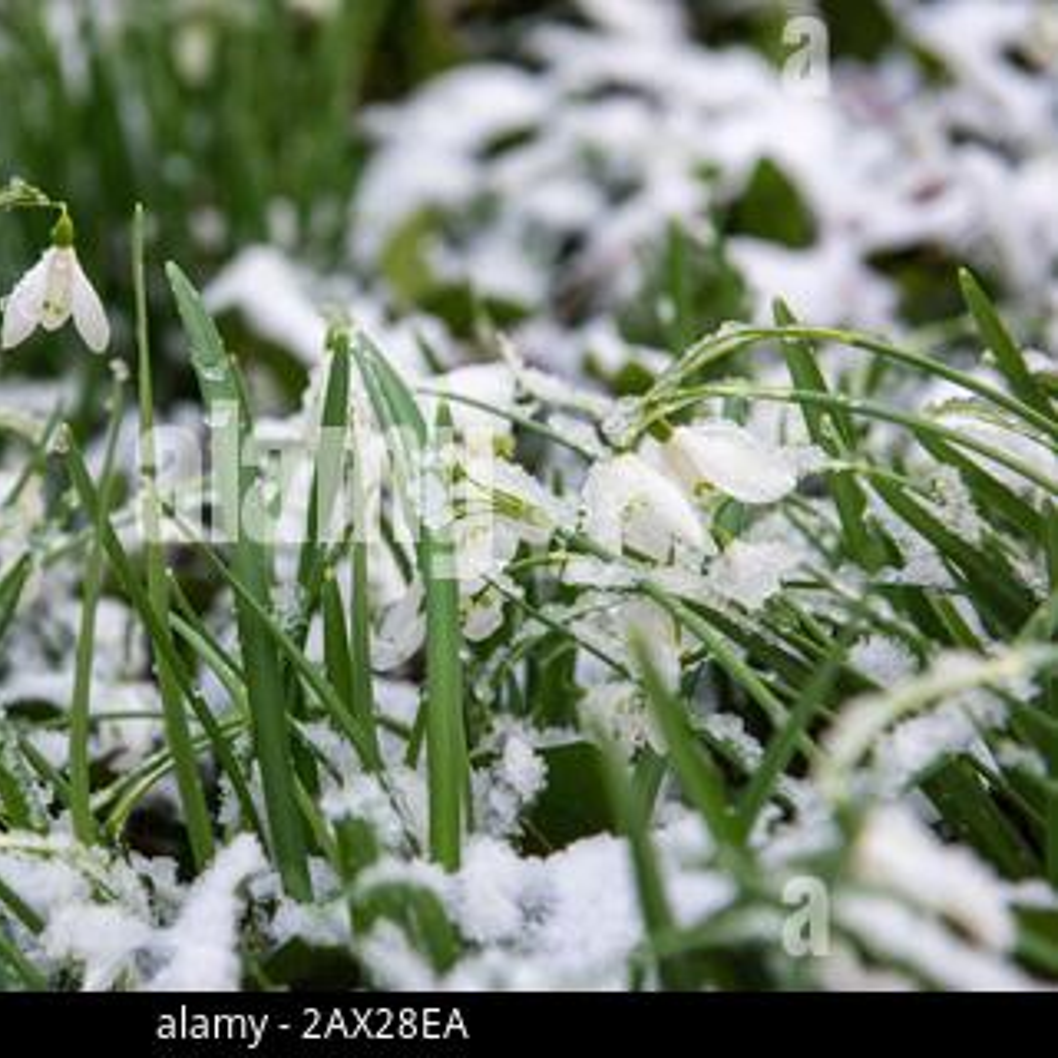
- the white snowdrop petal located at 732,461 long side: 1 inch
